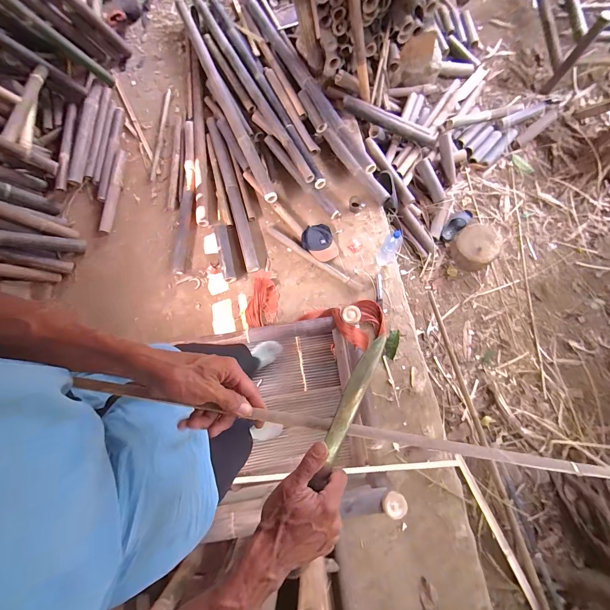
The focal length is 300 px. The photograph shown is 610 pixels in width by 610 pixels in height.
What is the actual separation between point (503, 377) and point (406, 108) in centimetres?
182.0

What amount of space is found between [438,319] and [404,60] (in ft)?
5.464

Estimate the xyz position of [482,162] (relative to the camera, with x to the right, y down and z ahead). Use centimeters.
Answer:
(117.4, -94.0, 194.9)

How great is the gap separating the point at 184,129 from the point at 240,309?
122.6 centimetres

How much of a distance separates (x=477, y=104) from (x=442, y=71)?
340 millimetres

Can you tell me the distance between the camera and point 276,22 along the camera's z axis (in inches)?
83.46

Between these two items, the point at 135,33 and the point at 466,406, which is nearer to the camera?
the point at 466,406

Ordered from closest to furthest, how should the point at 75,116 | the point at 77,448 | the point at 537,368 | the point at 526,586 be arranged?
1. the point at 77,448
2. the point at 526,586
3. the point at 537,368
4. the point at 75,116

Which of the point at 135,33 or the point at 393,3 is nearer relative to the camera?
the point at 393,3

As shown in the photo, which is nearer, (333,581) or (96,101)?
(333,581)

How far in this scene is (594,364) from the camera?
1685 millimetres

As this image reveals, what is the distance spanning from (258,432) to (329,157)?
5.125 feet

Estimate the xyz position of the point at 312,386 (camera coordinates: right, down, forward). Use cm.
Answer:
(3.2, 34.6, 124.5)

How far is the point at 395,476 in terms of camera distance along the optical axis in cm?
143.6

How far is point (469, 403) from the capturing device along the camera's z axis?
1.677 metres

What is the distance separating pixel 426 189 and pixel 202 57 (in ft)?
5.632

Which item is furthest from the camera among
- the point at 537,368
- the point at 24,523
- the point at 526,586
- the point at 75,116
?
the point at 75,116

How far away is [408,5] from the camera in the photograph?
1.496 metres

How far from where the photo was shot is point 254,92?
6.148ft

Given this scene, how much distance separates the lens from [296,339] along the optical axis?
1.280 meters

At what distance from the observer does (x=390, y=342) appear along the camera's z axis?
157.1cm

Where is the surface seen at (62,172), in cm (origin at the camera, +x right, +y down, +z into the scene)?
(-138.4, -75.7, 168.6)

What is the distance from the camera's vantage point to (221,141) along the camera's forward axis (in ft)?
6.002
